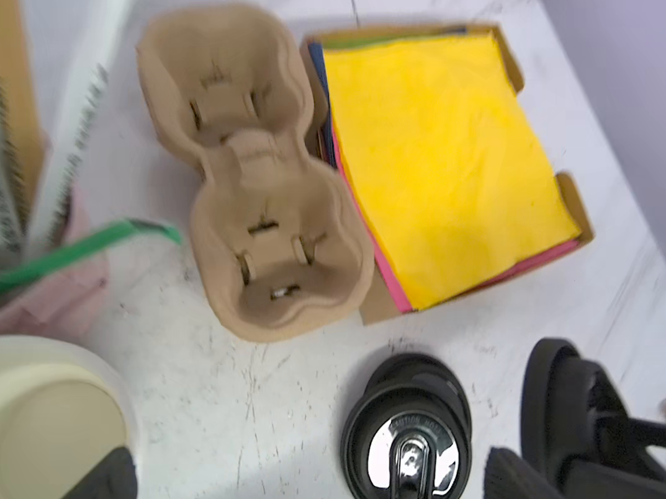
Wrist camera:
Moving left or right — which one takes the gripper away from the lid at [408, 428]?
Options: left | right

left

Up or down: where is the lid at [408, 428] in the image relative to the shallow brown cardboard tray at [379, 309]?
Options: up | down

down

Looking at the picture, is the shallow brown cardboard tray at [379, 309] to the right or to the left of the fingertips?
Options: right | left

right

